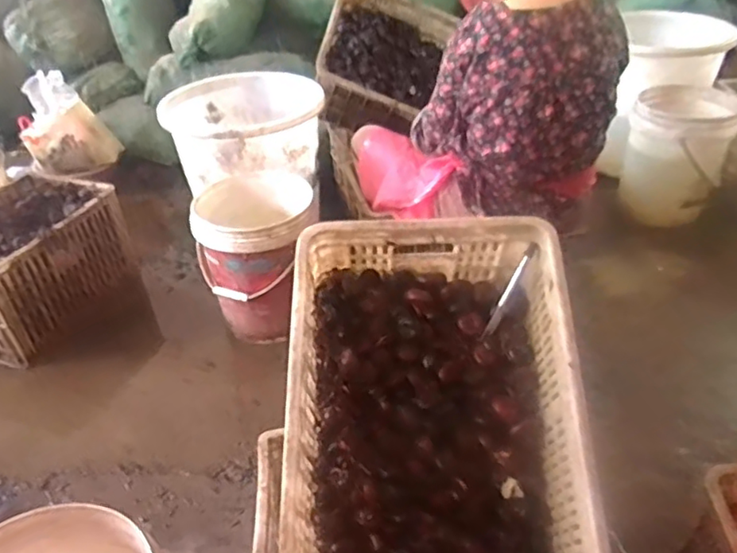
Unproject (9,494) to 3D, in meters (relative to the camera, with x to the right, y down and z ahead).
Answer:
(-0.771, 0.470, 1.263)

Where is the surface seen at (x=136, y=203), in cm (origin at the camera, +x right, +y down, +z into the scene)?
(-93.9, -29.0, 246.8)

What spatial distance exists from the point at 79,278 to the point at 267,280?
0.617 m

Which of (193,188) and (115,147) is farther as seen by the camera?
(115,147)

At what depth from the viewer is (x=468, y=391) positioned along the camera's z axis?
2.751 ft

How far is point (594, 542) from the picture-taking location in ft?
2.098

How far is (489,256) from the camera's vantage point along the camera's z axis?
91.8cm

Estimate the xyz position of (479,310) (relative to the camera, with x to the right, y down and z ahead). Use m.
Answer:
(0.164, 0.053, 0.900)

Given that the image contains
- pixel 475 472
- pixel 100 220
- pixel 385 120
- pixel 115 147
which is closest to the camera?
pixel 475 472

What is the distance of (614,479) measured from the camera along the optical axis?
3.947ft

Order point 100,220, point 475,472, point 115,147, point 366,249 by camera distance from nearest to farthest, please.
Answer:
point 475,472 < point 366,249 < point 100,220 < point 115,147

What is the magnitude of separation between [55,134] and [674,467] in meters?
2.312

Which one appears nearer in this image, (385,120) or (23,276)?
(23,276)

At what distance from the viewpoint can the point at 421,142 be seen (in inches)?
59.02

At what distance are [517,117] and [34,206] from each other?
1323 millimetres

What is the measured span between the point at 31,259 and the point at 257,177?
2.065ft

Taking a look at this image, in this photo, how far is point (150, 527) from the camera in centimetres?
117.7

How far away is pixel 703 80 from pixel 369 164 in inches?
52.11

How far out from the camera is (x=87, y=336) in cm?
177.2

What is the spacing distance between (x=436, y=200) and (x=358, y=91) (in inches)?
24.69

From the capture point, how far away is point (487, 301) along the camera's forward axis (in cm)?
91.4

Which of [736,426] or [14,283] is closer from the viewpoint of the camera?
[736,426]

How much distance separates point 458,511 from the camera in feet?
2.570
